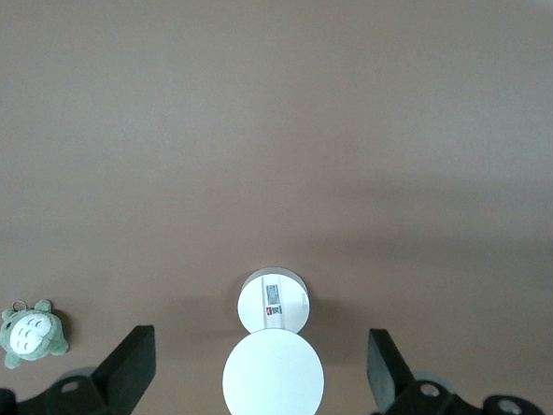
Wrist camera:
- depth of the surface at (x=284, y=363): 42.3 centimeters
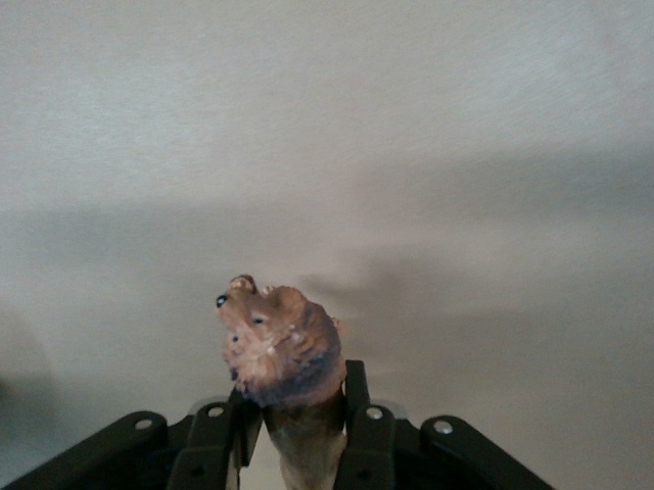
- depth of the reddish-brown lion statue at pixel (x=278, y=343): 11.0 centimeters
